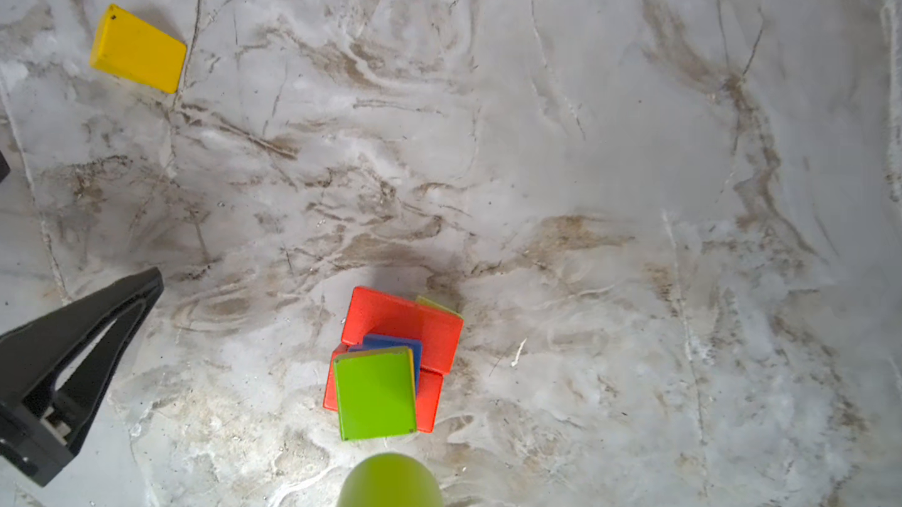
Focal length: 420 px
* **the yellow block at pixel 137,54 vs the green slab at pixel 375,378 nearer camera:** green slab
* **gripper opening for the green slab at pixel 375,378 (millimeters):** 32
